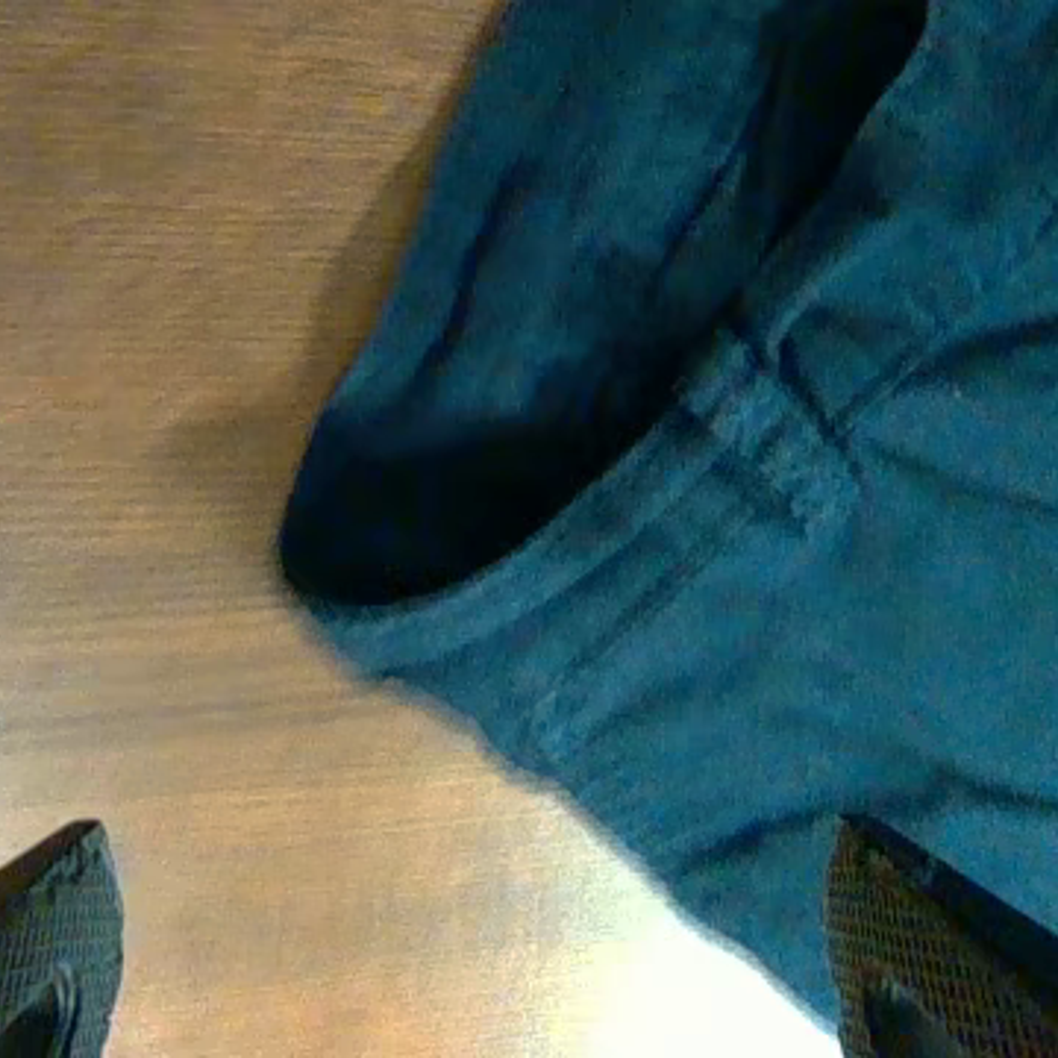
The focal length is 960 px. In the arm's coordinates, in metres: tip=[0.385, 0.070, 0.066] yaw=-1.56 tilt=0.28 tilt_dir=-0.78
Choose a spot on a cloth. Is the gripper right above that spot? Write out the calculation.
Cloth: pixel (859, 483)
Going straight down, the gripper lands at: (401, 647)
Gap right in the picture ~ 0.081 m
Gap up in the picture ~ 0.022 m
Picture right, in the arm's axes = (cos(yaw), sin(yaw)) = (cos(-1.56), sin(-1.56)) = (0.011, -1.000)
Picture up, in the arm's axes = (-sin(yaw), cos(yaw)) = (1.000, 0.011)
Move = gap right * picture right + gap up * picture up = 0.081 * (0.011, -1.000) + 0.022 * (1.000, 0.011) = (0.023, -0.081) m
New position = tip + move = (0.385, 0.070) + (0.023, -0.081) = (0.408, -0.011) m
Length of the move = sqrt(0.023**2 + (-0.081)**2) = 0.084 m
Lined up (within 0.02 m)? 0.084 >= 0.02, so no
